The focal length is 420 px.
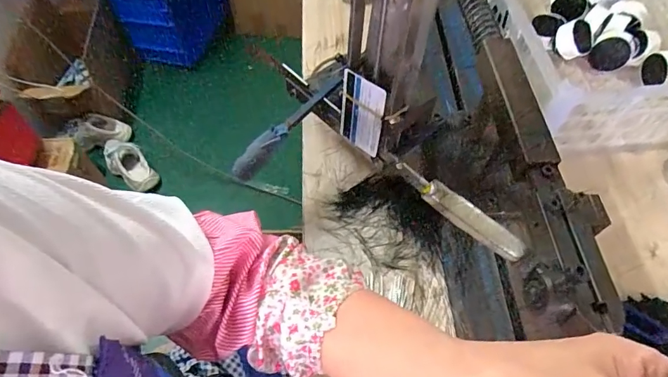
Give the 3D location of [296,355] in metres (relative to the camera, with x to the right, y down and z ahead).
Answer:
(-0.025, 0.113, 0.272)

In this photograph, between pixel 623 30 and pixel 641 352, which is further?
pixel 623 30

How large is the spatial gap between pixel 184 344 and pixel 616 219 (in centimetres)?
52.0

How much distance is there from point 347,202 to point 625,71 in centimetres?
45.4

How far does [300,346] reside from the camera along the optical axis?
269 millimetres

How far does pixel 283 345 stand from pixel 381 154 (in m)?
0.264

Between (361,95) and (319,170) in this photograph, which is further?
(319,170)

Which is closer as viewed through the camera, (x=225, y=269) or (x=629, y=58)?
(x=225, y=269)

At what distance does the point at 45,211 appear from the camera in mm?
192

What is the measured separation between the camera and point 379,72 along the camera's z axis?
0.415 meters

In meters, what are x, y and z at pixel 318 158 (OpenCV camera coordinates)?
(-0.022, -0.039, 0.564)

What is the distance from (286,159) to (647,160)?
1.638 ft

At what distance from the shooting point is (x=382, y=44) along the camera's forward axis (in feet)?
1.309

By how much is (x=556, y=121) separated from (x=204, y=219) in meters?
0.435

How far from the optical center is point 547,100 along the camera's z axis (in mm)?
509

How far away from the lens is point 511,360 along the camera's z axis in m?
0.196

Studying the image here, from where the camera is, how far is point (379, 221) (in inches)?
20.19

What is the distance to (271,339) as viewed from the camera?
0.301 metres

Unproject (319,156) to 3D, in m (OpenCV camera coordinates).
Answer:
(-0.020, -0.042, 0.567)

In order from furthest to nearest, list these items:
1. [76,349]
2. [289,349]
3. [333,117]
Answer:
1. [333,117]
2. [289,349]
3. [76,349]

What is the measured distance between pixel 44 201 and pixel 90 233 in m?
0.027

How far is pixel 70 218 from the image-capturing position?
20.4cm

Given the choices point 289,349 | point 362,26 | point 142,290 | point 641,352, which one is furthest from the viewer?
point 362,26
